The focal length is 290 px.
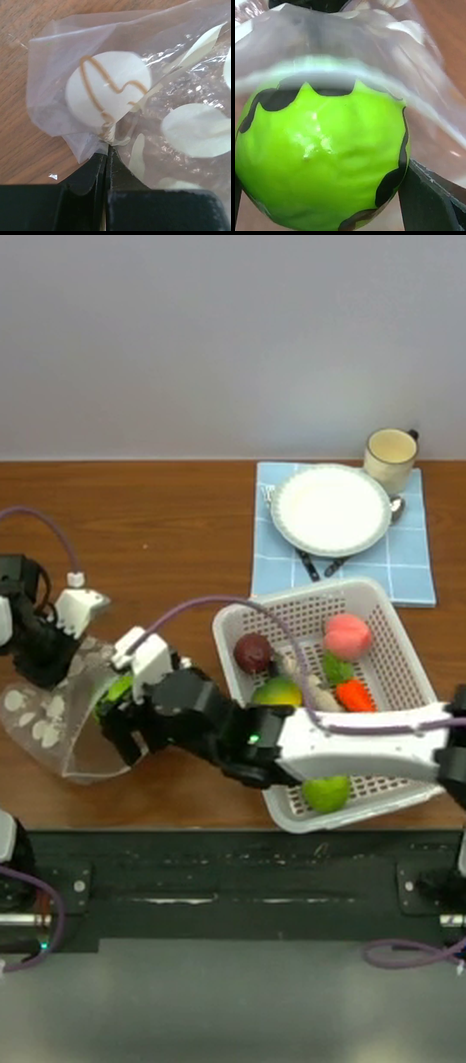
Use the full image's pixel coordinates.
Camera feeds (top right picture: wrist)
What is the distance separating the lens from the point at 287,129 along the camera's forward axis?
4.08 inches

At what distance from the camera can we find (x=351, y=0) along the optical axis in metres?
0.238

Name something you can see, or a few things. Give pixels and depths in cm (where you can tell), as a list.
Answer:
- zip-top bag [302,34]
- glossy green fruit [321,159]: 10.1 cm

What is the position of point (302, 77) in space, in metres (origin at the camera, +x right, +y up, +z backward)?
(-0.020, 0.016, -0.120)

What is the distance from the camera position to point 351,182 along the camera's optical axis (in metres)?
0.106

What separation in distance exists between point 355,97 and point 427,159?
6.90 inches

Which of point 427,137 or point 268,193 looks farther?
point 427,137

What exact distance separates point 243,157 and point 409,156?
7.0 cm

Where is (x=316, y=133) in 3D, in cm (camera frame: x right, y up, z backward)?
(-1.2, -0.6, -10.3)

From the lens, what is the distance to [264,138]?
0.106 meters

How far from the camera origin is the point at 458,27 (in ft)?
1.024

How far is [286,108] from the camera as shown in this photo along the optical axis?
108mm

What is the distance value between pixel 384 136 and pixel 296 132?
34mm

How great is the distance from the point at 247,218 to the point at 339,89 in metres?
0.196

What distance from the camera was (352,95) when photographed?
115 millimetres

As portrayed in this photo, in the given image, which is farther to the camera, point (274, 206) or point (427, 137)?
point (427, 137)

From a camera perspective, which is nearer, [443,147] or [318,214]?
[318,214]

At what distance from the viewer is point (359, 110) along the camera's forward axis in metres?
0.112
